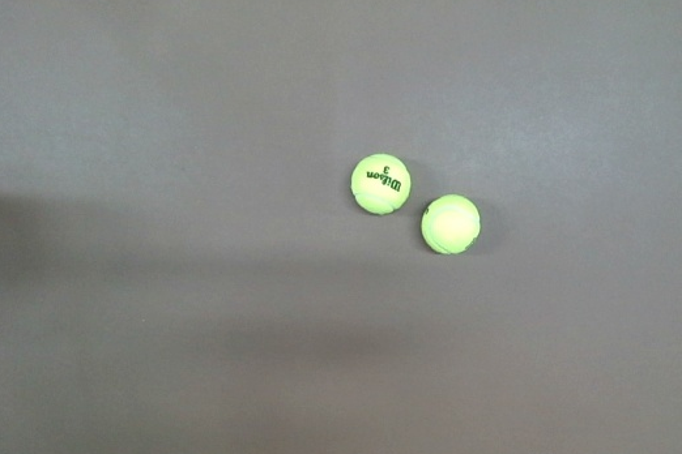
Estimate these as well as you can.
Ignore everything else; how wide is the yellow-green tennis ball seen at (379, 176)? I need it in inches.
2.6 in
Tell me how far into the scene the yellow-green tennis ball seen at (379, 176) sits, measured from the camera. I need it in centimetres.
55.5 cm
